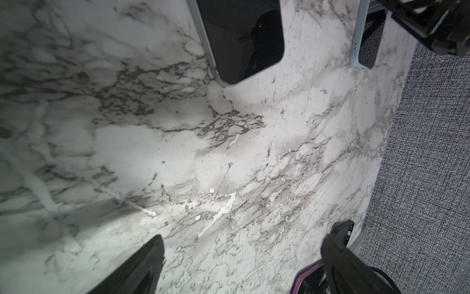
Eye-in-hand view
The remaining forward travel before the fingers are even with the phone near x=239, y=27 is 0.073 m.
From the wrist cam's viewpoint, getting the tool on the phone near x=239, y=27 means going up.
